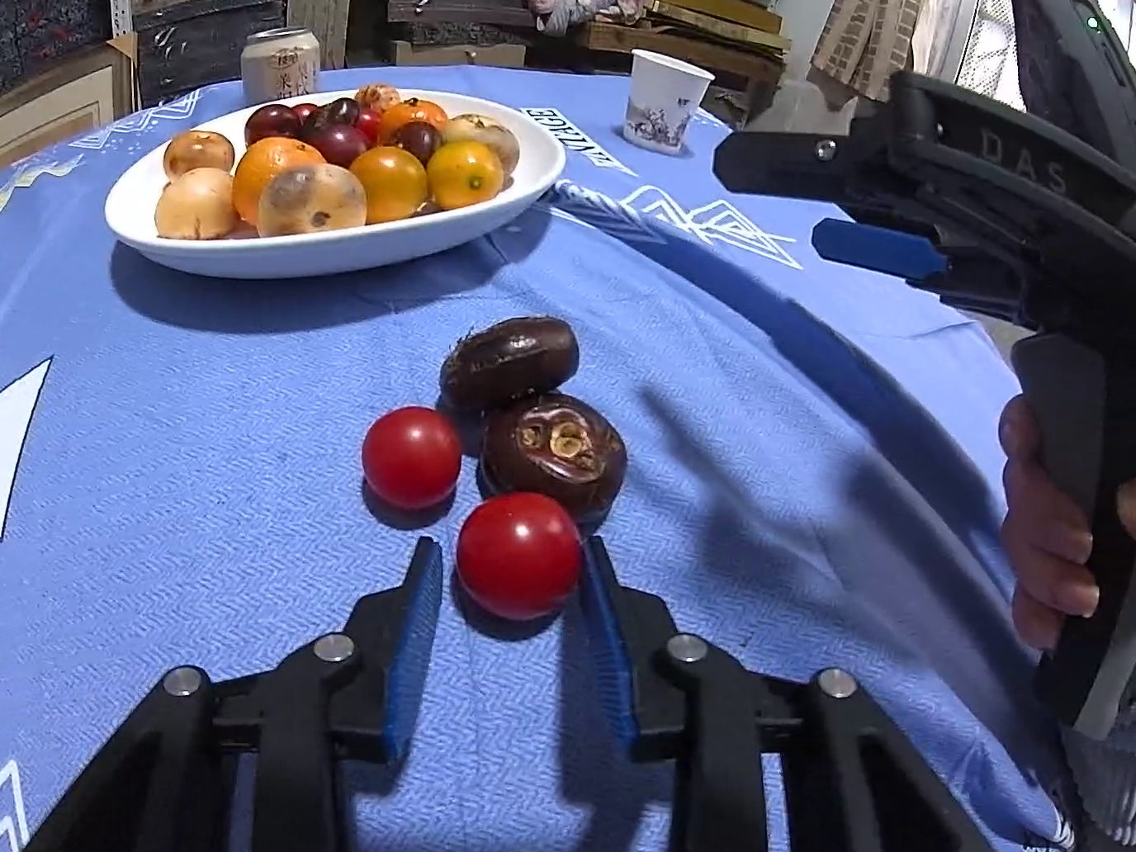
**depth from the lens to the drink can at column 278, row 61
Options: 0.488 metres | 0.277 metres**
0.277 metres

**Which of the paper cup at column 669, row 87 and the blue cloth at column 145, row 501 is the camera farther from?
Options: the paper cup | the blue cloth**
the paper cup

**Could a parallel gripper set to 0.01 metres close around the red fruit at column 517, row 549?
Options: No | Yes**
No

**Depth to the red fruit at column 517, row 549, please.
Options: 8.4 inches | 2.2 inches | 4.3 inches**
4.3 inches

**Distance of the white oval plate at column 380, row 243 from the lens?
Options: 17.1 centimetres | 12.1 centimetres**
17.1 centimetres

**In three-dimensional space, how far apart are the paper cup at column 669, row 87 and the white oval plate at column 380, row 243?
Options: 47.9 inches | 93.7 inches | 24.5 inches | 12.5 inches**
12.5 inches

